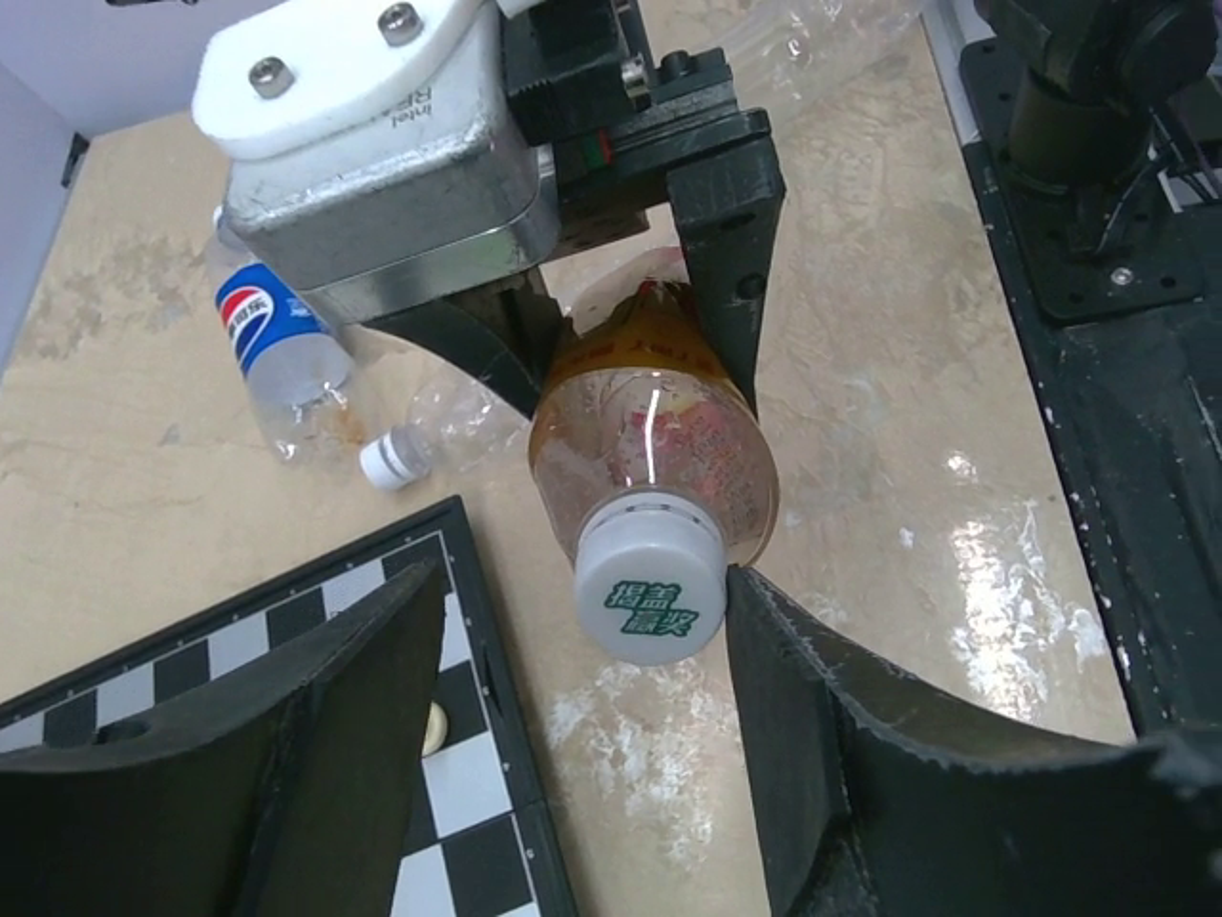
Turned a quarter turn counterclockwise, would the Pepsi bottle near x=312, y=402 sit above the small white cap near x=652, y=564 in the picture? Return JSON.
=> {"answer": "no"}
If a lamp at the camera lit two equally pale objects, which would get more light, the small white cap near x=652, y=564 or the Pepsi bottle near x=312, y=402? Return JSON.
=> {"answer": "the small white cap"}
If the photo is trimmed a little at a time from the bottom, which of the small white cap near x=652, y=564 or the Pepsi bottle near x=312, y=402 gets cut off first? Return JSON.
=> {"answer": "the small white cap"}
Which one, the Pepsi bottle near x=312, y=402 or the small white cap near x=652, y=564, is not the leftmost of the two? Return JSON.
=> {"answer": "the small white cap"}
